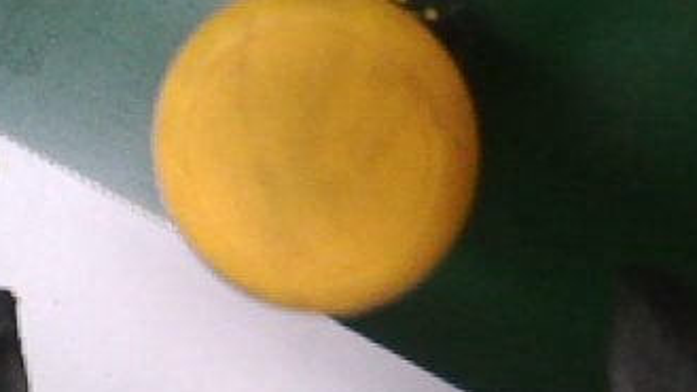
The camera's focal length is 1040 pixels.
Work out how far the yellow button seen at (318, 147) is from the camera's viewpoint. (in cm)
roughly 12 centimeters

how wide would u say the yellow button seen at (318, 147) is
(in cm)
roughly 4 centimeters

